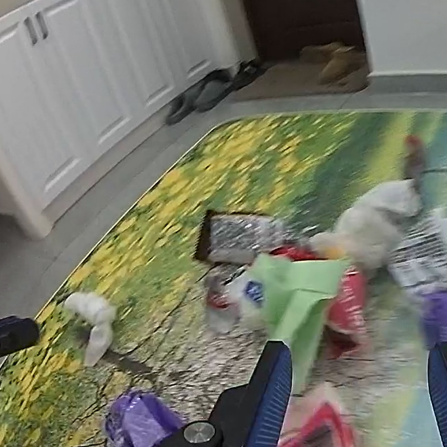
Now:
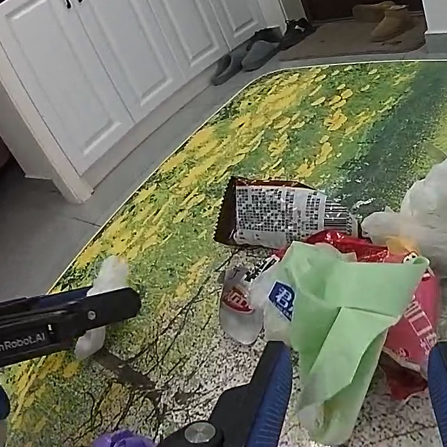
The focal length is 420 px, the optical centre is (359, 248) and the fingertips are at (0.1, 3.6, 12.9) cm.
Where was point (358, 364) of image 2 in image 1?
[307, 331]
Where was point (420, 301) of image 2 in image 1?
[350, 288]
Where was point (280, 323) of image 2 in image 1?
[253, 310]
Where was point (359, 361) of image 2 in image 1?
[308, 328]
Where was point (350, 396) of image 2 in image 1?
[302, 356]
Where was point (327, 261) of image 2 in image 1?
[285, 263]
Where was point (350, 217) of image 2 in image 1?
[300, 238]
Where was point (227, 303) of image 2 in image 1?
[209, 303]
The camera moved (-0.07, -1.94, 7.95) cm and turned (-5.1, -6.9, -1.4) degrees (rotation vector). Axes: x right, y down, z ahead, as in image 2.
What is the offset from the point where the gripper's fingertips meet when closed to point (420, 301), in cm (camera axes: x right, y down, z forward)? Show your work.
Match in image 1: (350, 288)
Lens distortion: small
Corrected for the turn = (350, 288) rotated by (5.1, 6.9, 1.4) degrees = (400, 251)
Disparity in y = 251 - 301 = -50 px
Pixels from centre = 251 - 248 = 3 px
Depth = (focal length * move down - pixels from centre * move ahead) / disparity = (420 * (-1.94) - 3 * 7.95) / (-50) = (-814.8 - 23.85) / (-50) = -838.65 / (-50) = 16.8 cm
Right of the camera = (x - centre x) * depth / focal length = (420 - 359) * 16.8 / 420 = 2.4 cm
Down from the camera = (y - centre y) * depth / focal length = (301 - 248) * 16.8 / 420 = 2.1 cm
Offset = (right, down, depth) - fingertips = (2.4, 2.1, 16.8) - (0.1, 3.6, 12.9) = (2.3, -1.5, 3.9) cm
Between the fingers? no
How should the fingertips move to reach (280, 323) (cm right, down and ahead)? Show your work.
Match in image 1: (253, 310)
Lens distortion: small
Corrected for the turn = (253, 310) rotated by (5.1, 6.9, 1.4) degrees = (305, 269)
Disparity in y = 269 - 323 = -54 px
Pixels from centre = 269 - 248 = 21 px
Depth = (focal length * move down - pixels from centre * move ahead) / disparity = (420 * (-1.94) - 21 * 7.95) / (-54) = (-814.8 - 166.95) / (-54) = -981.75 / (-54) = 18.2 cm
Right of the camera = (x - centre x) * depth / focal length = (280 - 359) * 18.2 / 420 = -3.4 cm
Down from the camera = (y - centre y) * depth / focal length = (323 - 248) * 18.2 / 420 = 3.2 cm
Offset = (right, down, depth) - fingertips = (-3.4, 3.2, 18.2) - (0.1, 3.6, 12.9) = (-3.5, -0.4, 5.3) cm
Between the fingers? no
